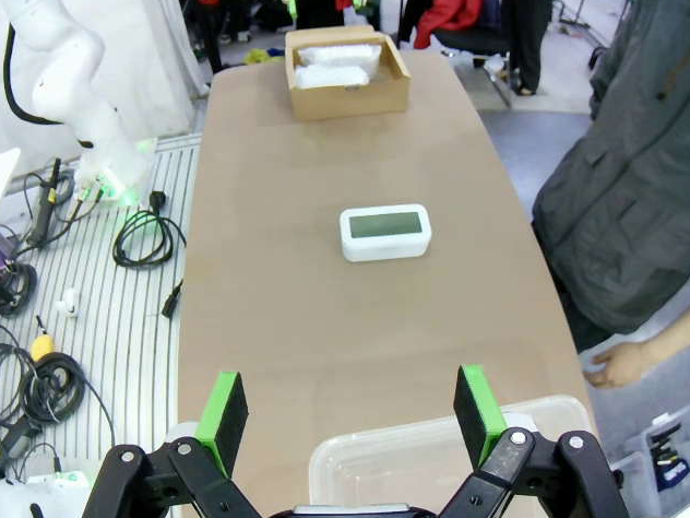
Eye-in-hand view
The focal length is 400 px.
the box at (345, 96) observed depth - 75.6cm.
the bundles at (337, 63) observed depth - 80.7cm.
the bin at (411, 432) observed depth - 39.1cm.
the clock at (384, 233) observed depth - 60.6cm.
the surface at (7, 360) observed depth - 65.5cm.
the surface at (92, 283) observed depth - 76.6cm.
